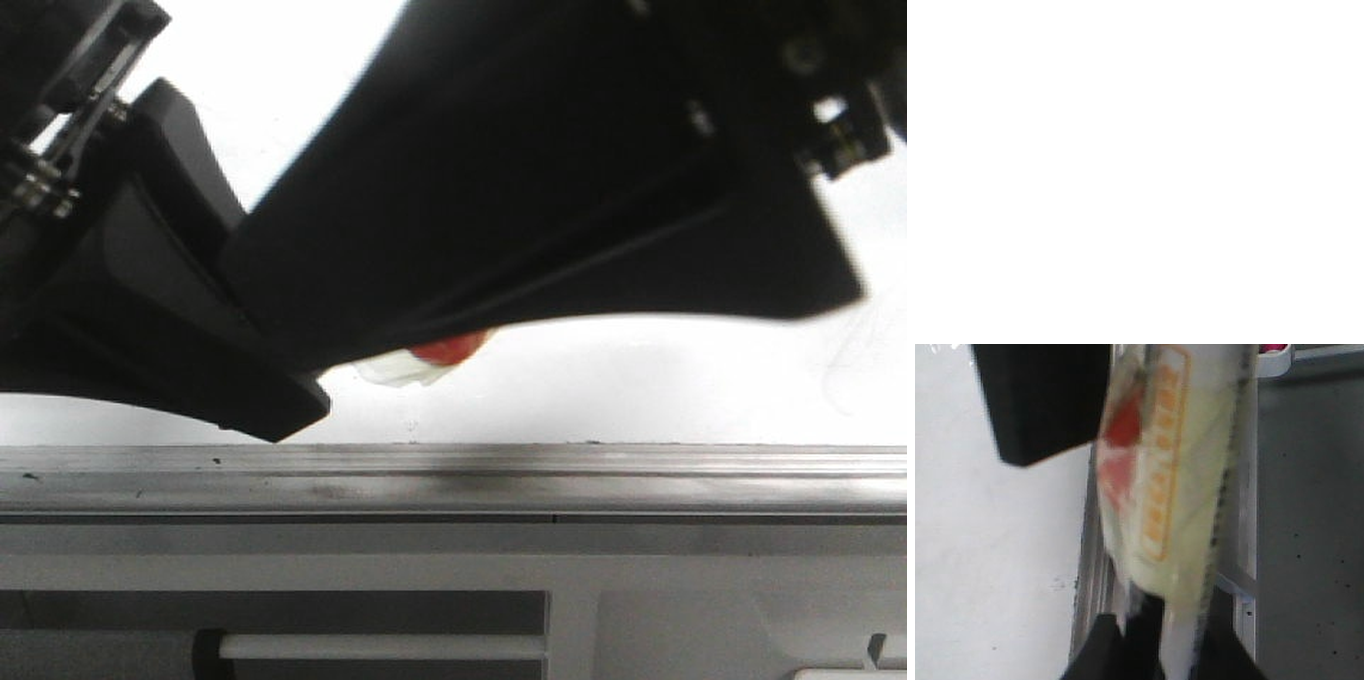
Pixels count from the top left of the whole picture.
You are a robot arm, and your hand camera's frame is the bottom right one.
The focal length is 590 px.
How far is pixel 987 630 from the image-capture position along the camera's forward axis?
0.175 meters

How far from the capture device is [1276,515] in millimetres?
1049

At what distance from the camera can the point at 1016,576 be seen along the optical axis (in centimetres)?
18.2

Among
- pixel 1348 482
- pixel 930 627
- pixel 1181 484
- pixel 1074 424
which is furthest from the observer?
pixel 1348 482

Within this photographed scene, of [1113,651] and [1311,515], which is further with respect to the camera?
[1311,515]

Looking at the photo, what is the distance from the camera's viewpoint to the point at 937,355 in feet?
0.612

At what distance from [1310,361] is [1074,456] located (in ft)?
3.303

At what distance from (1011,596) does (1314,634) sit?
2.835 ft

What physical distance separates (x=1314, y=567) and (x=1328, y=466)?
185 millimetres

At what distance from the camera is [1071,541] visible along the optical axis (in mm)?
193

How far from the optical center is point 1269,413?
111.9 centimetres

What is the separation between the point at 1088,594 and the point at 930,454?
0.213ft

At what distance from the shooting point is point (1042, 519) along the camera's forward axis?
190mm

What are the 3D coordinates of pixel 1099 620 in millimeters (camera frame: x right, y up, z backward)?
(-7, -20, -110)

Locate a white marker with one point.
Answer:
(1180, 445)

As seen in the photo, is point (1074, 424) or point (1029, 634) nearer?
point (1074, 424)

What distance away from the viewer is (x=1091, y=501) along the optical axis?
7.76 inches

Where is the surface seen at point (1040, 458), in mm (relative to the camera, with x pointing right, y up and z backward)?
(-18, 10, -106)
